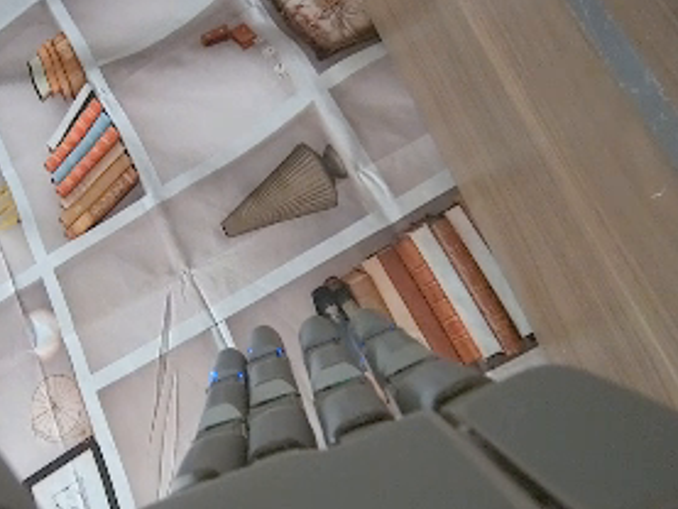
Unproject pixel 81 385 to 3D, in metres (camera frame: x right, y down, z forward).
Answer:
(-0.276, 0.129, 0.534)

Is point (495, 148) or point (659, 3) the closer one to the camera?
point (659, 3)

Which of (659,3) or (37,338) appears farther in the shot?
(37,338)

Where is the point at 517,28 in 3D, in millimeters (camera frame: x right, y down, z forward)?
(96, -118, 368)

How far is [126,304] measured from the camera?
1.839ft

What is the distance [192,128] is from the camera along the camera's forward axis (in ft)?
2.04

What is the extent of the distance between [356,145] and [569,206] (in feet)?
0.82

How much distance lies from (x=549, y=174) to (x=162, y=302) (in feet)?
1.20

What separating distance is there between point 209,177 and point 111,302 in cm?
16.9

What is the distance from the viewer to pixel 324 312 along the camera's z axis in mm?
541

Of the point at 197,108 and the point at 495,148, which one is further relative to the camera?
the point at 197,108

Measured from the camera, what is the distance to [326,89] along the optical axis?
609 millimetres

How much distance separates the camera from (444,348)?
0.52m

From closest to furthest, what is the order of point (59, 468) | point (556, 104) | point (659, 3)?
point (659, 3)
point (556, 104)
point (59, 468)

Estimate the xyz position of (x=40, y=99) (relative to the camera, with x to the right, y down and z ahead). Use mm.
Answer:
(-381, -186, 650)

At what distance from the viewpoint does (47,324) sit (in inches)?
22.05

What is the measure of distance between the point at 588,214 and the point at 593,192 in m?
0.02

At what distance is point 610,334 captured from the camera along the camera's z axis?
400 millimetres

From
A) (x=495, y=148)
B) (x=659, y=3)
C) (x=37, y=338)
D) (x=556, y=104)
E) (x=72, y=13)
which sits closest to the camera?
(x=659, y=3)

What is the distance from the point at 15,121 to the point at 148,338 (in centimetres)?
34.0

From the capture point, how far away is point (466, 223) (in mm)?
561

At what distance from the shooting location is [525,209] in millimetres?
450

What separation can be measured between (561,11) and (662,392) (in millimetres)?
207
